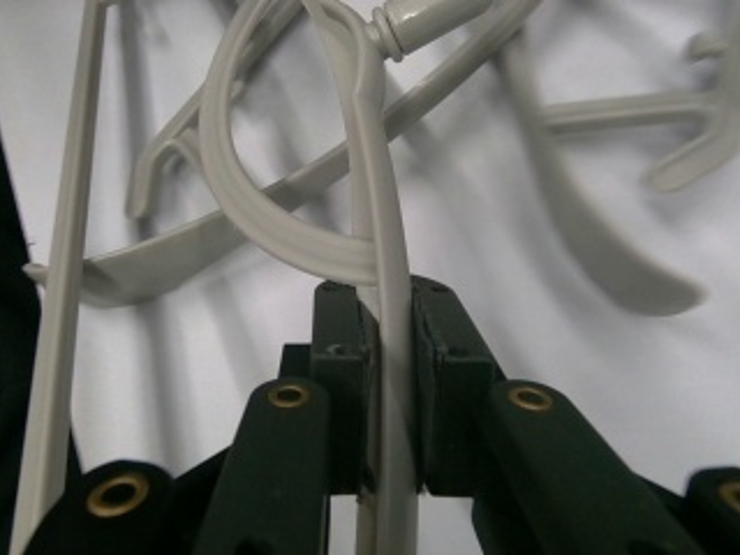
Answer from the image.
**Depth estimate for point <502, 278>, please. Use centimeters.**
16.0cm

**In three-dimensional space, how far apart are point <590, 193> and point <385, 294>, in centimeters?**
11.5cm

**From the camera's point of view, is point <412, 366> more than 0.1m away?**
No

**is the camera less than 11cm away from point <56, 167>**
No

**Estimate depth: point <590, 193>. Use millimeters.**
170mm

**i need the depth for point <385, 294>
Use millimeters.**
84mm

